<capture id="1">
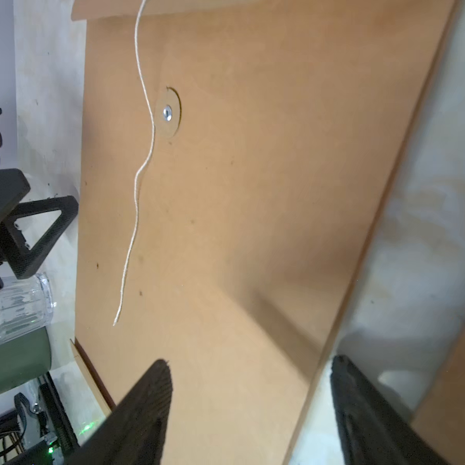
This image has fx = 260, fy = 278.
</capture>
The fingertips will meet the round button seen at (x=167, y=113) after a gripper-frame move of 1.8 in to the left, 2.9 in up and 3.6 in forward.
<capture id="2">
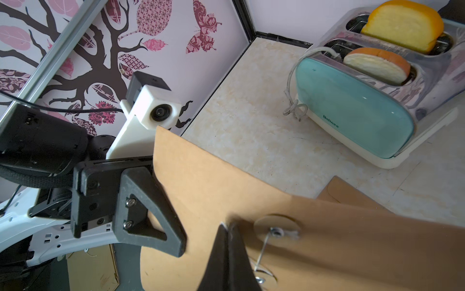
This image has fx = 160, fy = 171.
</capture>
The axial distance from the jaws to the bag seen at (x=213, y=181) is 0.7 in.
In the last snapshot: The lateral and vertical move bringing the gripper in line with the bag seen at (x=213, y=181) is 0.4 in to the left and 0.8 in up.
